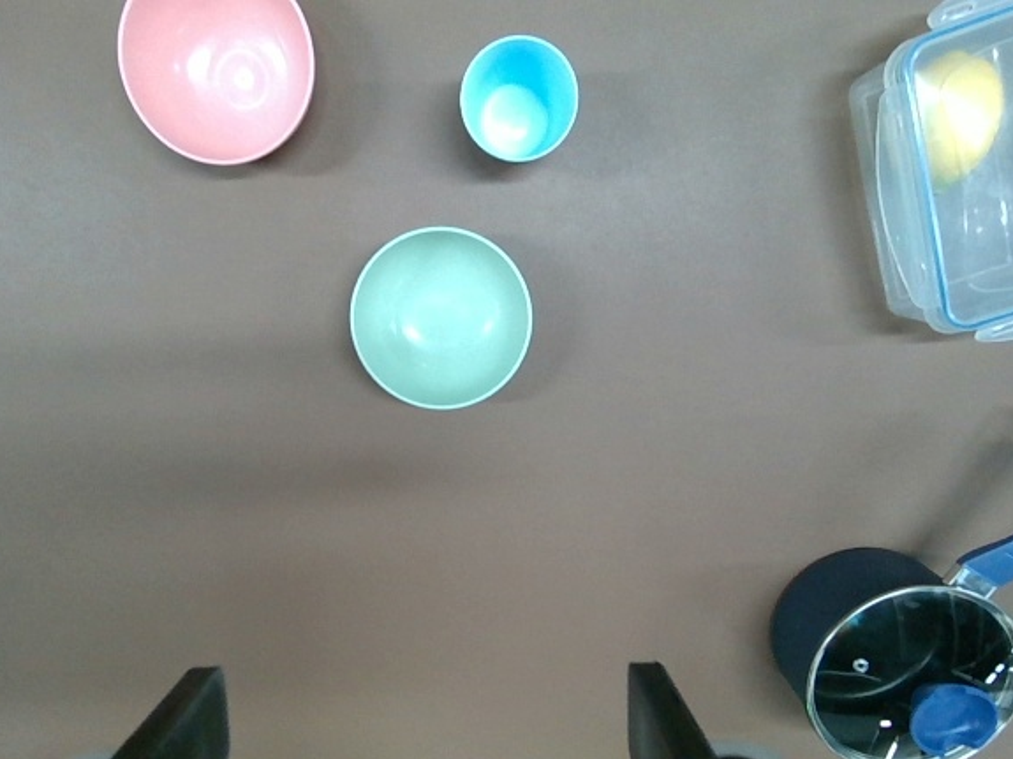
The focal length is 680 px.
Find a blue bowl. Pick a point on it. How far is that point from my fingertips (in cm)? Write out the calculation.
Where the fingertips would meet: at (430, 673), depth ~ 16.4 cm
Blue bowl: at (518, 97), depth ~ 51.8 cm
Ahead = object depth - fingertip depth = 51.8 - 16.4 = 35.4 cm
Right of the fingertips ~ 4.4 cm
Down from the fingertips ~ -31.0 cm
Straight-line distance = sqrt(ahead**2 + right**2 + down**2) = sqrt(35.4**2 + 4.4**2 + (-31.0)**2) = 47.3 cm
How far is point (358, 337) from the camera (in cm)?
53.0
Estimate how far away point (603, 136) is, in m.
0.526
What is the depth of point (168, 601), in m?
0.626
